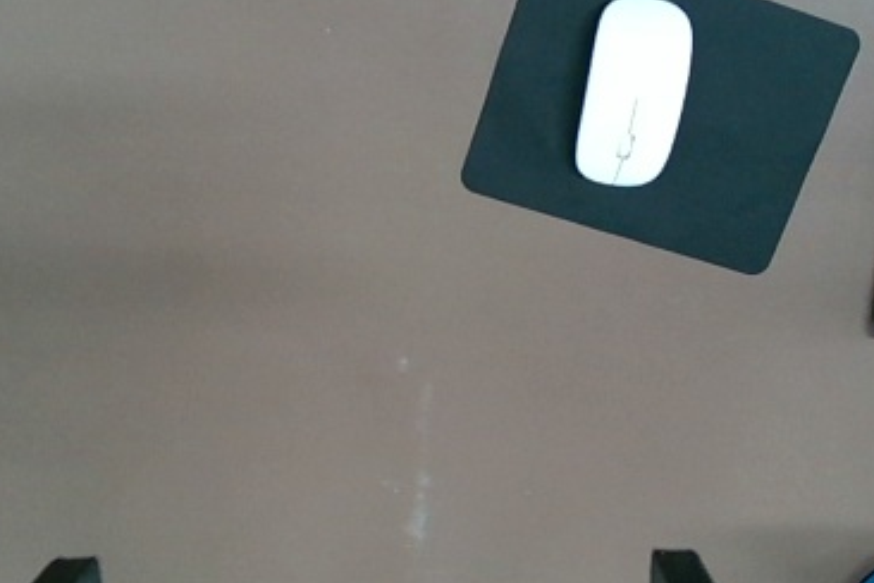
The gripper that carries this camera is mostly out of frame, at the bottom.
- Does the mouse lie left or right of the jaws?
- Right
- How far must the end effector move forward until its tips are level with the mouse?
- 384 mm
